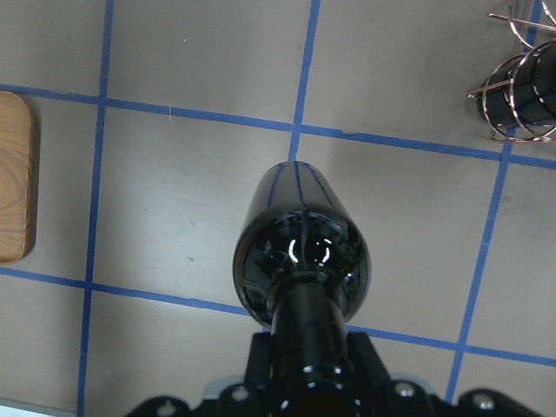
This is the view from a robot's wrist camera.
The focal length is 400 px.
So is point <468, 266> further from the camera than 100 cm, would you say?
No.
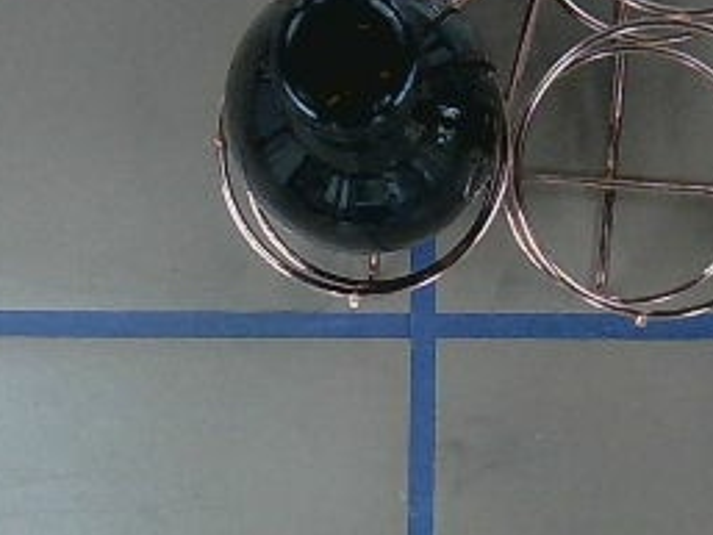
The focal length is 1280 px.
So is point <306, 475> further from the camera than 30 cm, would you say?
Yes.
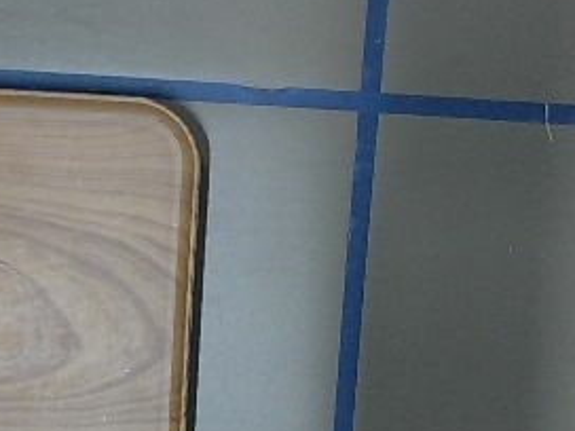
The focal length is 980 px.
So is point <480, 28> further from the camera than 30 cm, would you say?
Yes.
